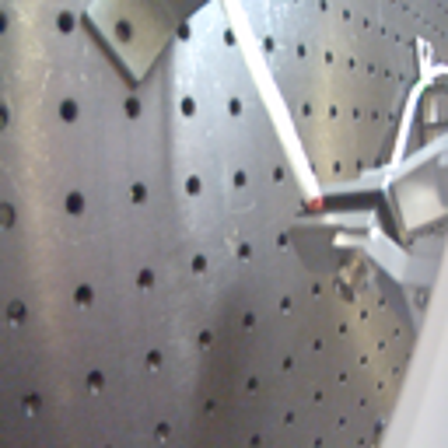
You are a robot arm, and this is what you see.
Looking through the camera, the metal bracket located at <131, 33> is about 13.2 cm away.
